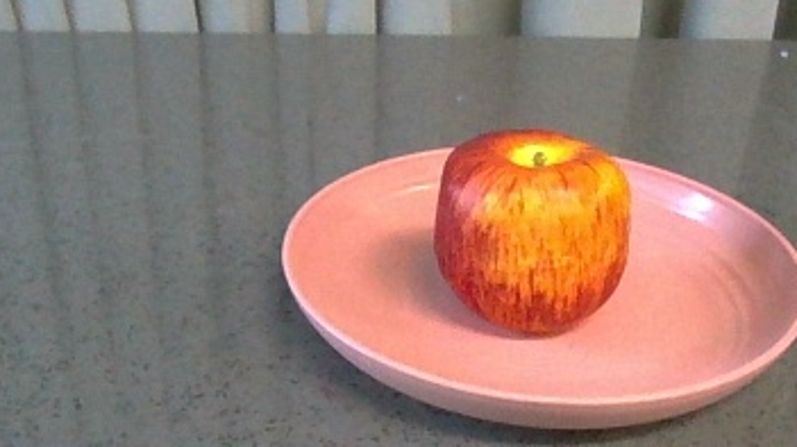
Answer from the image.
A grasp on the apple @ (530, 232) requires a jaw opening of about 7 centimetres.
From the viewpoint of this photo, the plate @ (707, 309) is 35 centimetres away.
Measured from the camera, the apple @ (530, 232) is 30 centimetres away.
